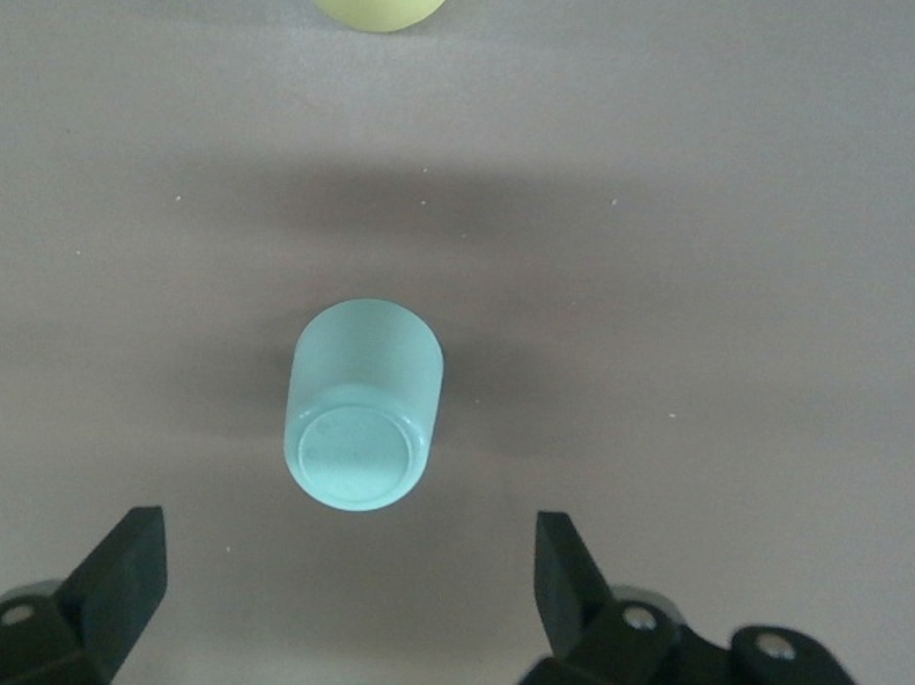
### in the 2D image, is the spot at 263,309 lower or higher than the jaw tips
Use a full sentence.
In the 2D image, the spot at 263,309 appears higher than the jaw tips.

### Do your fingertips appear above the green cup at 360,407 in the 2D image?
No.

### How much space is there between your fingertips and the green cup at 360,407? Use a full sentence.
The gap from the gripper tips to the green cup at 360,407 is around 0.077 metres.

